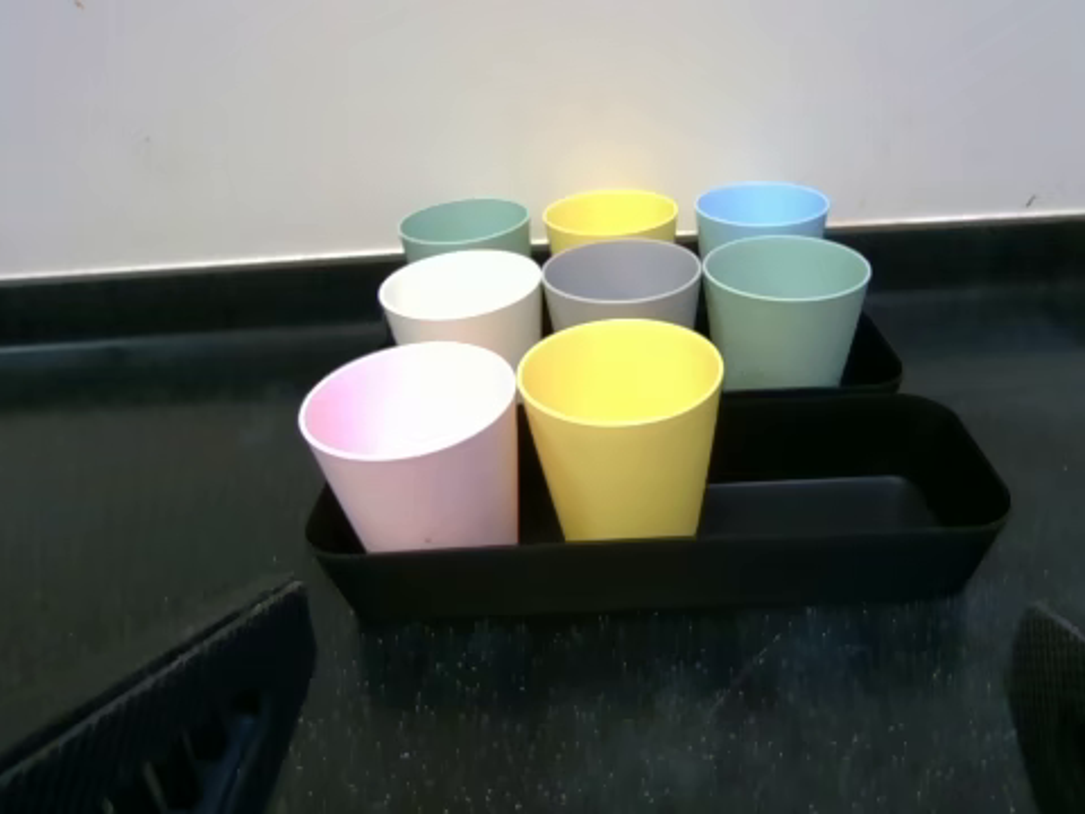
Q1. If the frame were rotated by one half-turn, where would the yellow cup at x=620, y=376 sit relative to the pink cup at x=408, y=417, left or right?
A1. left

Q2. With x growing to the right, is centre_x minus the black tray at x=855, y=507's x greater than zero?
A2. no

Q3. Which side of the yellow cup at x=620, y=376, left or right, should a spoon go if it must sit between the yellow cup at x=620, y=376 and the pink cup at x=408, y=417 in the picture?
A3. left

